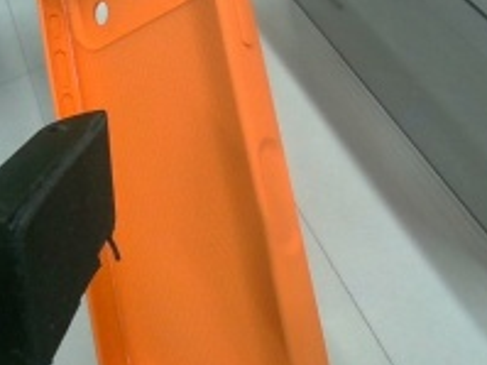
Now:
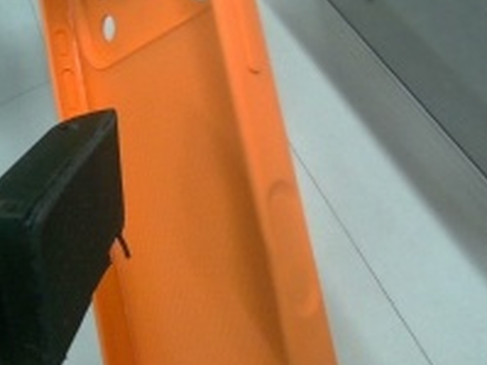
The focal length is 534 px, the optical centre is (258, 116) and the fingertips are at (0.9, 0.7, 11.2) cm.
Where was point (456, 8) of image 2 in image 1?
[417, 20]
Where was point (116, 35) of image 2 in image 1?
[108, 19]
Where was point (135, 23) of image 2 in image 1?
[128, 8]
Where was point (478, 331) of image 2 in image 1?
[430, 324]
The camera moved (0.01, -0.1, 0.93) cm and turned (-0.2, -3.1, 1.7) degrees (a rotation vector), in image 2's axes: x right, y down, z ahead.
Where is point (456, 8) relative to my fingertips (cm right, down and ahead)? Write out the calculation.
Match in image 1: (417, 20)
Lens distortion: small
Corrected for the turn = (417, 20) rotated by (0.2, 3.1, -1.7) degrees = (446, 11)
Shift in x = 446 - 456 = -10 px
Pixels from centre = 446 - 258 = 188 px
Depth = (focal length * move right - pixels from centre * move ahead) / shift = (534 * 0.01 - 188 * 0.93) / (-10) = (5.34 - 174.84) / (-10) = -169.5 / (-10) = 16.9 cm
Right of the camera = (x - centre x) * depth / focal length = (456 - 258) * 16.9 / 534 = 6.3 cm
Down from the camera = (y - centre y) * depth / focal length = (8 - 116) * 16.9 / 534 = -3.4 cm
From the fingertips = (right, down, depth) - fingertips = (6.3, -3.4, 16.9) - (0.9, 0.7, 11.2) = (5.4, -4.1, 5.7) cm
If I closed now, would that point be between the fingertips? no
